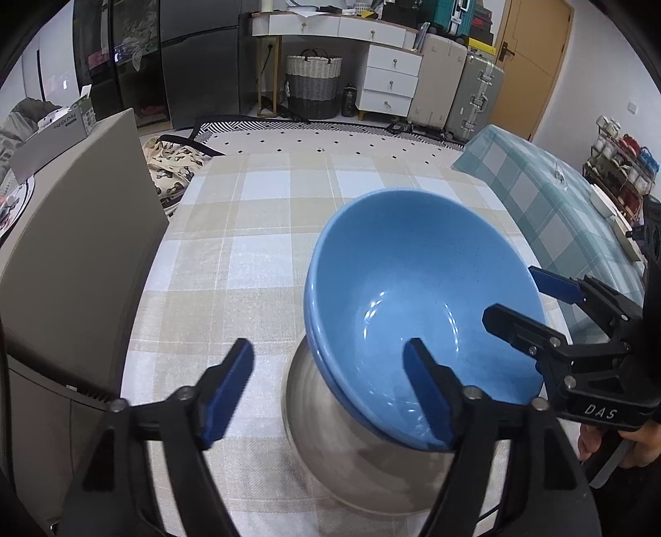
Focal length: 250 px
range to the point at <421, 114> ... 1384 mm.
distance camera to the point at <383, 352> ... 161 mm.
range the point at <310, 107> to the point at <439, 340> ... 1605 mm.
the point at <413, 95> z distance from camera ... 1273 mm.
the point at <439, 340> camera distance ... 173 mm.
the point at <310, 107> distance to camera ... 1337 mm.
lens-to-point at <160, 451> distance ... 144 mm.
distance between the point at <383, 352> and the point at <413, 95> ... 1714 mm.
